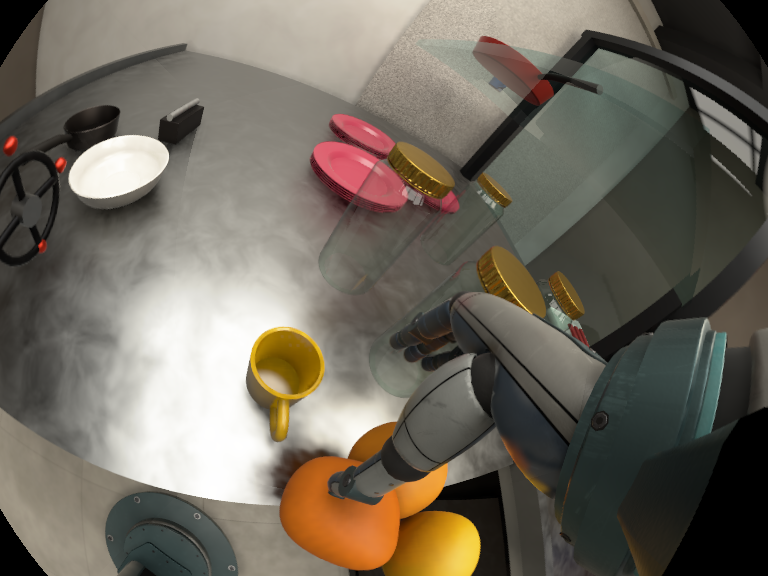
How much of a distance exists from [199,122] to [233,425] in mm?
629

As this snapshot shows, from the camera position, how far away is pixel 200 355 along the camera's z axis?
238mm

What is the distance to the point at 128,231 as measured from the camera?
24.4 centimetres

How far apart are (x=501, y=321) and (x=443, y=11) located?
4.879 feet

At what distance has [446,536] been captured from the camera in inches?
5.30

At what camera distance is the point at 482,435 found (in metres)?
0.074

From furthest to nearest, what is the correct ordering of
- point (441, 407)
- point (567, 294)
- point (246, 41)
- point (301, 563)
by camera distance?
point (246, 41) → point (301, 563) → point (567, 294) → point (441, 407)

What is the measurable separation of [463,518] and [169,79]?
123.1 centimetres

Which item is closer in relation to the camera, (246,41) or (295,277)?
(295,277)

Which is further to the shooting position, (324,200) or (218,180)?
(324,200)

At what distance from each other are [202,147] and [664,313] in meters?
1.138

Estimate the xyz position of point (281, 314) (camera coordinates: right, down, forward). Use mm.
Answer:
(-132, 34, 327)

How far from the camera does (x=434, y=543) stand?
130 millimetres

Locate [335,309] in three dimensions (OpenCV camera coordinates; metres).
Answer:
(-0.070, 0.031, 0.380)

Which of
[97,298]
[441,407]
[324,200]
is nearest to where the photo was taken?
[441,407]

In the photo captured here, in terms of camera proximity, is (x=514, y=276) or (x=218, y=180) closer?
(x=514, y=276)

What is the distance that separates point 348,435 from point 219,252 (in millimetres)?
294

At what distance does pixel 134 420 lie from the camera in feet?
0.510

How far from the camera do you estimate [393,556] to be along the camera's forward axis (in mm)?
129

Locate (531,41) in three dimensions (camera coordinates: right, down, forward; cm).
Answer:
(77.8, -130.0, 81.7)

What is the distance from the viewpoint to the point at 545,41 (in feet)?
2.617

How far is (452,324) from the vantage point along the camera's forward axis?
0.369ft

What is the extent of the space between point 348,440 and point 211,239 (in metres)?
0.326
